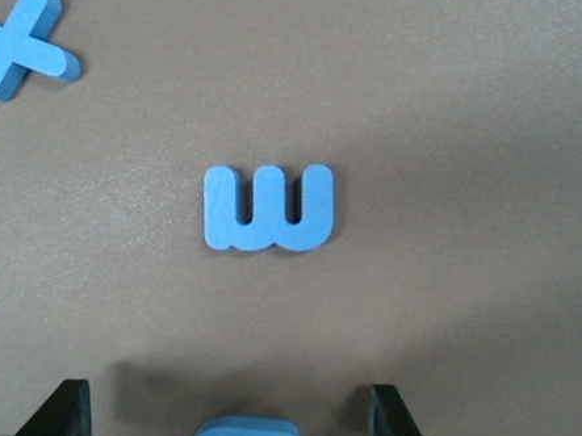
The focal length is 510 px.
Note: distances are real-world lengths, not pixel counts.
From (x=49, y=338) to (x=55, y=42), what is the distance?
0.307ft

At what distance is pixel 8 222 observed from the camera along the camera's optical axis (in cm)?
15.8

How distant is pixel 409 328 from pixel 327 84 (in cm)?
7.5

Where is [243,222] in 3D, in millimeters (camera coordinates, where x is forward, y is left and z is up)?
(152, 14, -1)

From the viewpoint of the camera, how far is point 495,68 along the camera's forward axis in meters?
0.146

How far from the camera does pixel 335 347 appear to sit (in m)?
0.153

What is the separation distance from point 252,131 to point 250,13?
3.5 centimetres

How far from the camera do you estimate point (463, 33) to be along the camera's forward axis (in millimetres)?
146

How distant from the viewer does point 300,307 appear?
15.3 centimetres

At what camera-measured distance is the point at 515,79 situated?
0.479 feet

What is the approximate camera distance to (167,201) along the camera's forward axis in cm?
15.4

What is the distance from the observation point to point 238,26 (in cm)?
15.0

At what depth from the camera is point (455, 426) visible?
0.151 metres

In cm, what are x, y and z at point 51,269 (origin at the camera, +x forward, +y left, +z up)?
(15.7, 7.6, -1.7)

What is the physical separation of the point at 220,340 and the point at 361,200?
0.060 metres

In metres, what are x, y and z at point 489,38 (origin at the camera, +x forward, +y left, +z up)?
(0.146, -0.056, 0.050)

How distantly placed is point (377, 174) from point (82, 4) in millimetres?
104

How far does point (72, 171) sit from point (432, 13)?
0.385ft
